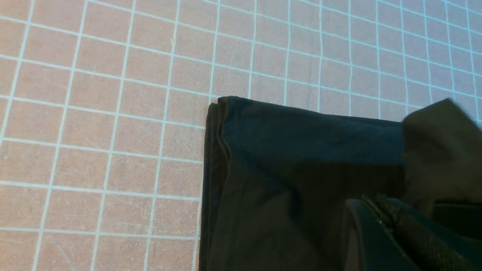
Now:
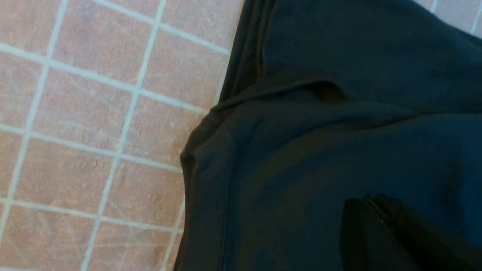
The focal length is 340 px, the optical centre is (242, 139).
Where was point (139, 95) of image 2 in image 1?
[156, 198]
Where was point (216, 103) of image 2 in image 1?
[201, 192]
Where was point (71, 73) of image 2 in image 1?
[118, 195]
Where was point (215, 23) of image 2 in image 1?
[191, 149]
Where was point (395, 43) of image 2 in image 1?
[300, 133]
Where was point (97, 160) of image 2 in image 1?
[138, 242]
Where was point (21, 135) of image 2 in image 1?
[94, 235]
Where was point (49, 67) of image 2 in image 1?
[106, 194]
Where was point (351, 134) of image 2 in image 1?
[288, 192]
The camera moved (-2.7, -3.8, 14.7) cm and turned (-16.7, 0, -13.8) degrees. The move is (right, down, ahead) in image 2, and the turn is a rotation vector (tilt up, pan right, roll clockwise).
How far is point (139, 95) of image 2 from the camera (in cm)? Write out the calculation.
In image 1: (156, 198)
Lens distortion: small
Corrected for the turn = (156, 198) rotated by (16.7, 0, 13.8) degrees = (156, 77)
Shift in y = 77 - 95 = -18 px
Pixels from centre = 77 - 139 = -62 px
Depth = (focal length × move down - pixels from centre × move ahead) / shift = (340 × (-3.8) - (-62) × 14.7) / (-18) = (-1292 - (-911.4)) / (-18) = -380.6 / (-18) = 21.1 cm
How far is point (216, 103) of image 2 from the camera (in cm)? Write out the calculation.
In image 1: (201, 192)
Lens distortion: small
Corrected for the turn = (201, 192) rotated by (16.7, 0, 13.8) degrees = (201, 82)
Shift in y = 82 - 103 = -21 px
Pixels from centre = 82 - 139 = -57 px
Depth = (focal length × move down - pixels from centre × move ahead) / shift = (340 × (-3.8) - (-57) × 14.7) / (-21) = (-1292 - (-837.9)) / (-21) = -454.1 / (-21) = 21.6 cm
